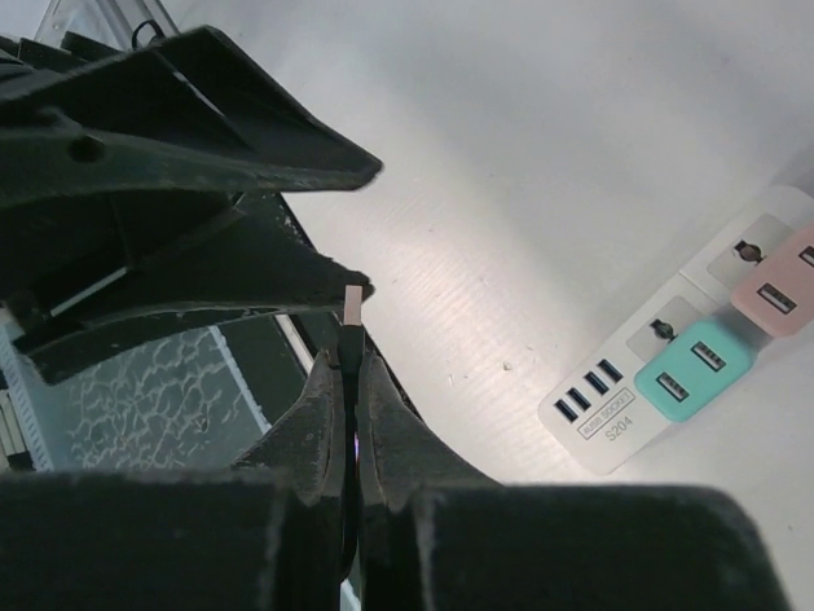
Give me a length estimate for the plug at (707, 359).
4.1 centimeters
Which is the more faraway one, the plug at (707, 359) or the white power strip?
The white power strip
